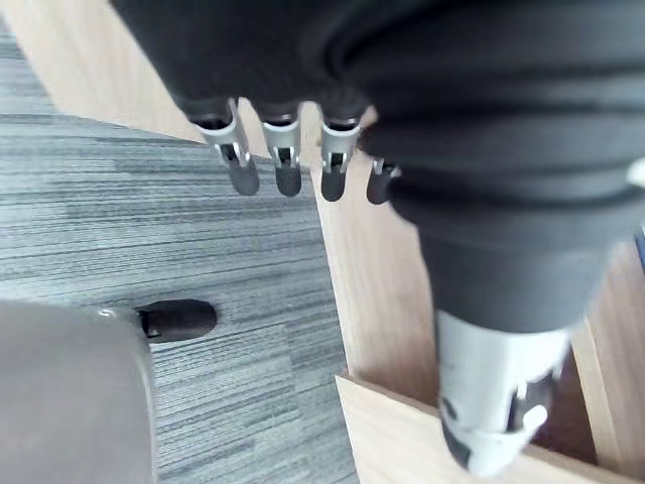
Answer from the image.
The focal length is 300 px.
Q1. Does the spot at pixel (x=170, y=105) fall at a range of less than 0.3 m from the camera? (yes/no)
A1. no

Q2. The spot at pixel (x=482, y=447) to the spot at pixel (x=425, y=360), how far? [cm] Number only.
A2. 62.7

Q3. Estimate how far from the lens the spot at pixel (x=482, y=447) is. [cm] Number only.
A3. 6.4

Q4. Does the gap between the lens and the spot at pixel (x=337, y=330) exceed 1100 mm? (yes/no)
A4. no

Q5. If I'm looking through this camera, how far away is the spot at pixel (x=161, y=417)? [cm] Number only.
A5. 48.9

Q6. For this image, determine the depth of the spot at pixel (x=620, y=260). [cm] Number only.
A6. 29.3

